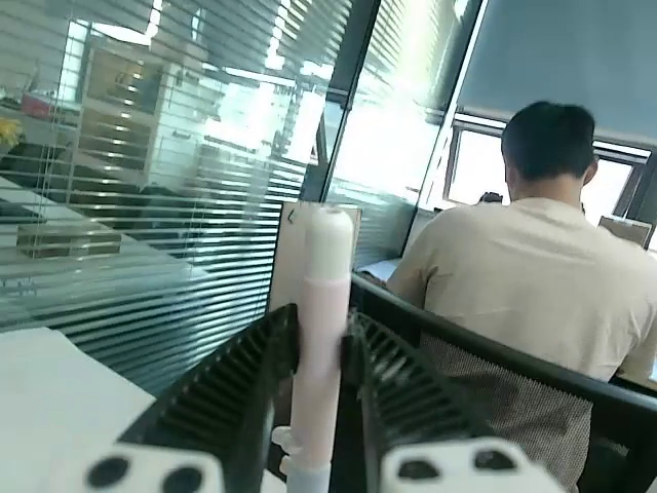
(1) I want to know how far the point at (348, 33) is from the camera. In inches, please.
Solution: 48.3 inches
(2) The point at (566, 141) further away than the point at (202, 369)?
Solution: yes
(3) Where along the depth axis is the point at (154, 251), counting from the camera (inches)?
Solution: 35.3 inches
